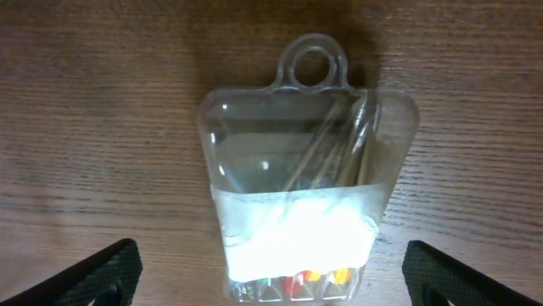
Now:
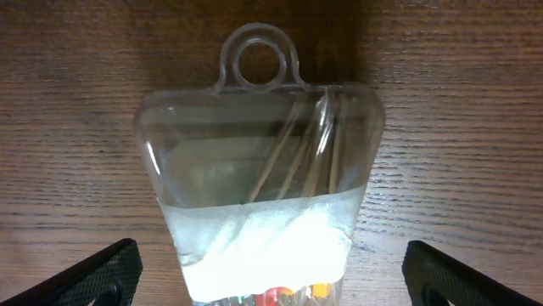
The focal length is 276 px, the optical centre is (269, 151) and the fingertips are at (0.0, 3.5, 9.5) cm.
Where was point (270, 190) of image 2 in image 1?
[304, 181]
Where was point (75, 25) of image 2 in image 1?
[139, 27]
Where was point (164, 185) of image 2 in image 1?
[219, 173]
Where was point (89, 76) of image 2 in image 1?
[145, 73]
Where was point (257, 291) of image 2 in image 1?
[289, 273]
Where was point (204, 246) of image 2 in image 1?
[252, 228]
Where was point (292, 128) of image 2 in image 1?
[330, 126]
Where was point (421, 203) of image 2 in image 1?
[438, 199]
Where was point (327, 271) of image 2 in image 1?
[353, 256]
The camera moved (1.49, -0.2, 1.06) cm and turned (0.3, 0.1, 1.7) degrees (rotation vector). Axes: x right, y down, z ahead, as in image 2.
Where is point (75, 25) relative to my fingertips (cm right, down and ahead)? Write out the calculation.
In image 1: (139, 27)
Lens distortion: small
Corrected for the turn = (139, 27) rotated by (-0.3, -0.1, -1.7) degrees = (135, 33)
Shift in x = 135 - 75 = 60 px
Pixels from centre = 135 - 269 = -134 px
Depth = (focal length · move right - pixels from centre · move ahead) / shift = (276 · 1.49 - (-134) · 1.06) / 60 = (411.24 - (-142.04)) / 60 = 553.28 / 60 = 9.2 cm
Right of the camera = (x - centre x) · depth / focal length = (75 - 269) · 9.2 / 276 = -6.5 cm
Down from the camera = (y - centre y) · depth / focal length = (25 - 151) · 9.2 / 276 = -4.2 cm
From the fingertips = (right, down, depth) - fingertips = (-6.5, -4.2, 9.2) - (0.0, 3.5, 9.5) = (-6.5, -7.7, -0.3) cm
Between the fingers? no
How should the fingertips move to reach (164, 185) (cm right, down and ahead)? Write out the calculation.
In image 1: (219, 173)
Lens distortion: small
Corrected for the turn = (219, 173) rotated by (-0.3, -0.1, -1.7) degrees = (219, 176)
Shift in x = 219 - 164 = 55 px
Pixels from centre = 219 - 269 = -50 px
Depth = (focal length · move right - pixels from centre · move ahead) / shift = (276 · 1.49 - (-50) · 1.06) / 55 = (411.24 - (-53)) / 55 = 464.24 / 55 = 8.4 cm
Right of the camera = (x - centre x) · depth / focal length = (164 - 269) · 8.4 / 276 = -3.2 cm
Down from the camera = (y - centre y) · depth / focal length = (185 - 151) · 8.4 / 276 = 1.0 cm
From the fingertips = (right, down, depth) - fingertips = (-3.2, 1.0, 8.4) - (0.0, 3.5, 9.5) = (-3.2, -2.5, -1.1) cm
Between the fingers? no
